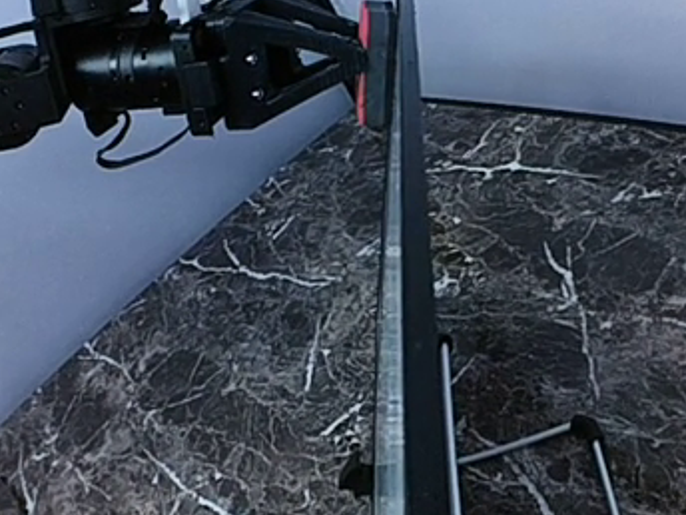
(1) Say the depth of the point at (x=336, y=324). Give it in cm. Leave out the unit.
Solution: 60.5
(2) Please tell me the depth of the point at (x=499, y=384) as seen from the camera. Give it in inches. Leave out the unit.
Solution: 18.2
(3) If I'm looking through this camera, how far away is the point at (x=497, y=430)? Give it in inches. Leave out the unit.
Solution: 17.1
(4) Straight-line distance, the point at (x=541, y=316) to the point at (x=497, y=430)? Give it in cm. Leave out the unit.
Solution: 10.0
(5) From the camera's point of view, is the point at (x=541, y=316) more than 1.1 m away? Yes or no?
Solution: no
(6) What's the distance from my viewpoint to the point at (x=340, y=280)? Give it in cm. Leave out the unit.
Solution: 65.0
